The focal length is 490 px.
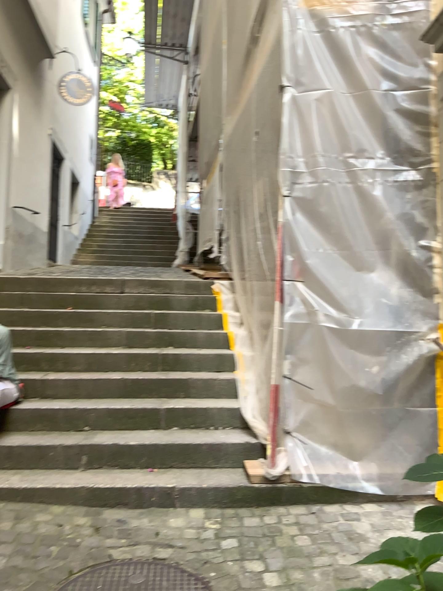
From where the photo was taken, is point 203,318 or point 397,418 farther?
point 203,318

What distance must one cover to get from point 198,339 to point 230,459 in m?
1.57

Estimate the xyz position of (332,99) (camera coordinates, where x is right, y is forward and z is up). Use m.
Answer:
(0.69, 3.10, 1.22)

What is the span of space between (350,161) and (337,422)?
1595 mm

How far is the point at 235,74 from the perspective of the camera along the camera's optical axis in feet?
15.5

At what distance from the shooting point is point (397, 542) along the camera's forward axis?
95 centimetres

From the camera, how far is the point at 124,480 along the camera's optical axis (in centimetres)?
289

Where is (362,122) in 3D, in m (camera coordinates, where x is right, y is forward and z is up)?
(0.87, 3.06, 1.06)

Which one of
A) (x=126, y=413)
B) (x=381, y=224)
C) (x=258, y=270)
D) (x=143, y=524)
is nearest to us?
(x=143, y=524)

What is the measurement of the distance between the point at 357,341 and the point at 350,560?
1175mm

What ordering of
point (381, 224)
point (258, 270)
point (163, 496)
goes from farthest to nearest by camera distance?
point (258, 270), point (381, 224), point (163, 496)

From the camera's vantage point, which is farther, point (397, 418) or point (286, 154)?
point (286, 154)

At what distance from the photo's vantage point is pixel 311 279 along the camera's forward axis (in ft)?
9.93

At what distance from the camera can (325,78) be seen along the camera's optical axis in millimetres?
3111

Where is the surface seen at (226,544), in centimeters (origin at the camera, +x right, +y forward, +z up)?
(2, 239, -121)

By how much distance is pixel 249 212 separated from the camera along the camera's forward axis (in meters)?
4.07

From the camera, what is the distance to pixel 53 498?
2748 millimetres

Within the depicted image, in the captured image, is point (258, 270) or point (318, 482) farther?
point (258, 270)

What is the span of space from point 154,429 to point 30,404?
94cm

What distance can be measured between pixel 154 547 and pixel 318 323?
59.2 inches

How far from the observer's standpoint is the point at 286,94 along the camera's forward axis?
10.3ft

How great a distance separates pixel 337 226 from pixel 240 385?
4.78 ft

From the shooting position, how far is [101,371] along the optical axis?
13.0 ft
